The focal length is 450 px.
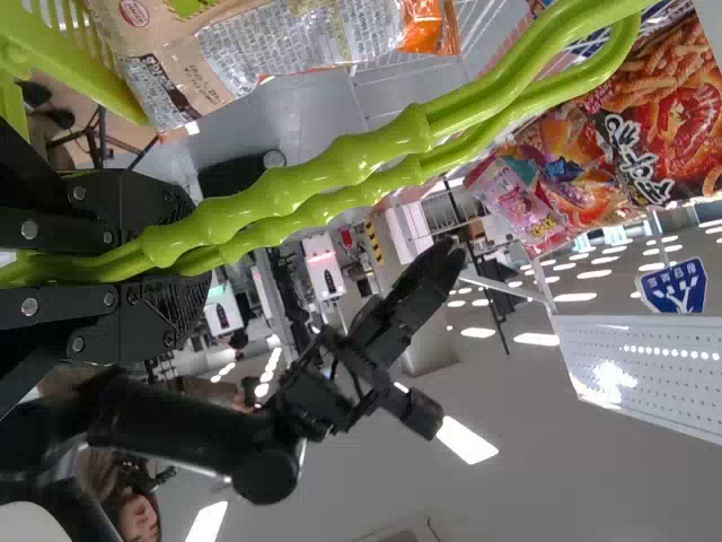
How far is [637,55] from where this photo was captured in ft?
1.626

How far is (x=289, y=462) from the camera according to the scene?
439mm

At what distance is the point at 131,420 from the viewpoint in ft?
1.445

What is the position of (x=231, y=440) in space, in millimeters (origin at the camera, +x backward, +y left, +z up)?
(-437, 127, -173)

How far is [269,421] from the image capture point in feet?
1.469

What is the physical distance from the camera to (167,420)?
1.456 feet

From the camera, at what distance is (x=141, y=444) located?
1.438ft

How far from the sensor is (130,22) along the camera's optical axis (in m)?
0.249

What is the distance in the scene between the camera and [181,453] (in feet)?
1.433

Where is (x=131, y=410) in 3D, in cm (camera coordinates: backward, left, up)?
(-44.4, 23.1, -14.5)
